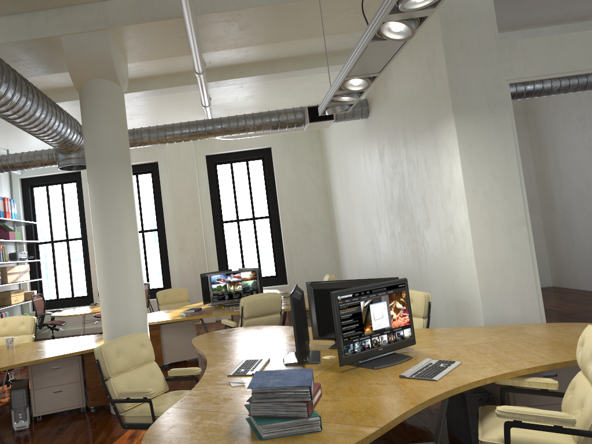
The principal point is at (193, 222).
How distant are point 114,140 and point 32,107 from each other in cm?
96

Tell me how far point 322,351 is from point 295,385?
71.7 inches

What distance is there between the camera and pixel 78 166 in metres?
8.01

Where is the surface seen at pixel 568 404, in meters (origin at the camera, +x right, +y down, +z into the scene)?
(2.06, 1.01, 2.82)

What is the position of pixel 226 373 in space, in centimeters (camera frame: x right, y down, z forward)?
(25, 113, 382)

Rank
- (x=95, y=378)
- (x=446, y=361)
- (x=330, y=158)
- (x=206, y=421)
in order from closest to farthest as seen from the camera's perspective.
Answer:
(x=206, y=421) → (x=446, y=361) → (x=95, y=378) → (x=330, y=158)

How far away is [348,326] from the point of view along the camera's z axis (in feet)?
11.6

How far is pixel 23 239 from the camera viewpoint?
12581 mm

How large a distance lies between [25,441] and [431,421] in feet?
12.4

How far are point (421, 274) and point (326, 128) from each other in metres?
5.45

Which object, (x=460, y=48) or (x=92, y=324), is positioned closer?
(x=460, y=48)

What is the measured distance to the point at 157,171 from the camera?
12.6 metres

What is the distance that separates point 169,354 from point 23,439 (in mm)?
2834

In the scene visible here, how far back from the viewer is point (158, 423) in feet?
9.39

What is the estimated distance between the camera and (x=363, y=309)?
3629mm

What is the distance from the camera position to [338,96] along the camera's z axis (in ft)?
14.8

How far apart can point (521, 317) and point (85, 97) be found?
5.05 m

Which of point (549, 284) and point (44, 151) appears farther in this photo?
point (549, 284)

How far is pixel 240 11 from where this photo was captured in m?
5.42

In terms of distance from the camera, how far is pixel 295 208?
12.1 metres

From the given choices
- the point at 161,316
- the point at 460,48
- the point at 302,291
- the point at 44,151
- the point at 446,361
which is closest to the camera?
the point at 446,361

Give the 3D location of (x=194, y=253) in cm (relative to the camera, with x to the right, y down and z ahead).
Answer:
(2, 74, 1197)

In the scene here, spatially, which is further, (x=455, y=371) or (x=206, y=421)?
(x=455, y=371)
